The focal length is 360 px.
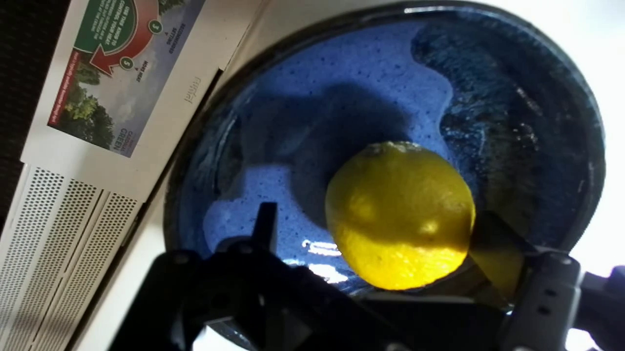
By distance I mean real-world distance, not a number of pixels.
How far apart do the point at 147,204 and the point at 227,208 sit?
0.853 ft

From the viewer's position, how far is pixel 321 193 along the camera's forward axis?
200 mm

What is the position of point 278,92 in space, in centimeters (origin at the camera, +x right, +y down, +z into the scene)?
(-1.5, -3.7, 15.6)

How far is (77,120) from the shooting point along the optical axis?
1.089 feet

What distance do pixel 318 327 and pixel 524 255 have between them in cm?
8.6

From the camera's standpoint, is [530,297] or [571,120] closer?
[530,297]

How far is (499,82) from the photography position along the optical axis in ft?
0.50

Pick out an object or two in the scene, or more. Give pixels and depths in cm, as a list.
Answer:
- yellow fruit (400,215): 14.8 cm
- blue bowl (313,73): 15.4 cm

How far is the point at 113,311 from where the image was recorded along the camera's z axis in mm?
242

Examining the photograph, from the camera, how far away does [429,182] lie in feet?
0.49

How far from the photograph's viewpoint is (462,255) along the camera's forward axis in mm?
155

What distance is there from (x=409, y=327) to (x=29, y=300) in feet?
1.81

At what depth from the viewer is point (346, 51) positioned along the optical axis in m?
0.15

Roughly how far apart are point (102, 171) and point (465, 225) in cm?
35.3

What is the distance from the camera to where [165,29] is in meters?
0.30

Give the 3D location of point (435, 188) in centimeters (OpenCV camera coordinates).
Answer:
(5.1, 0.5, 14.9)

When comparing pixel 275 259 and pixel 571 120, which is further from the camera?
pixel 571 120

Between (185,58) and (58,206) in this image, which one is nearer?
(185,58)
